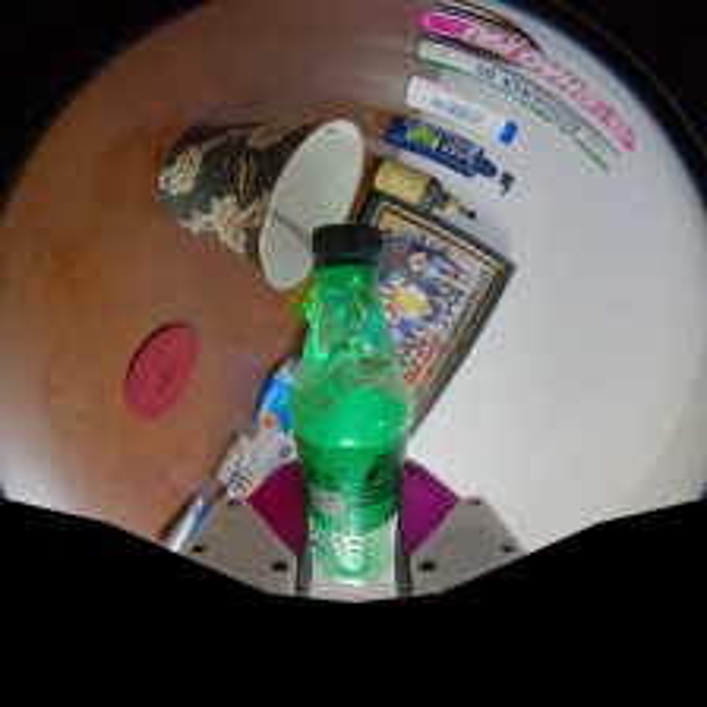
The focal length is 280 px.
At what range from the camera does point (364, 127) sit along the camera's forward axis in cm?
28.9

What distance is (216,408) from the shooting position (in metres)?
0.335

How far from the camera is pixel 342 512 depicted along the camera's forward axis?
10.9cm

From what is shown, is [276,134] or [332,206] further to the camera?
[332,206]

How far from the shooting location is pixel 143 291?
136mm

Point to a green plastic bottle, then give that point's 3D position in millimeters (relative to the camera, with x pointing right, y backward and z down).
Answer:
(348,396), at (-2, -95, 15)

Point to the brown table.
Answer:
(96, 269)

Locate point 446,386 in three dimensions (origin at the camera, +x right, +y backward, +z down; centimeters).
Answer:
(22.4, -64.0, 8.2)

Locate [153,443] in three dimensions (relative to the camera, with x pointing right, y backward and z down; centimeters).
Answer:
(-20.0, -20.8, 9.1)

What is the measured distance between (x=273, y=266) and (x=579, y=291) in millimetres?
757

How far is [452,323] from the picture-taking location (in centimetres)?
60.7

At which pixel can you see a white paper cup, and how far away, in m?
(317, 197), 0.153 m

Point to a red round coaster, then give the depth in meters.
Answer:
[162,370], 0.189 meters

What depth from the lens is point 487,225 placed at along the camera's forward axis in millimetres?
543

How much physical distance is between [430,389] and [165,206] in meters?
0.652

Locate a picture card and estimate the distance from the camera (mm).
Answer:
(437, 285), 572 mm

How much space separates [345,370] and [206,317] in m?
0.191

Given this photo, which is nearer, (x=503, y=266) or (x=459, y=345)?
(x=503, y=266)

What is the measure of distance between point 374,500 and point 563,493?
118.9cm

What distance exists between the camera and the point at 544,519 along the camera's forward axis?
2.674ft

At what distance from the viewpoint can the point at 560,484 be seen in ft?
2.436

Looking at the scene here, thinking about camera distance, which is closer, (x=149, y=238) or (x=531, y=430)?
(x=149, y=238)
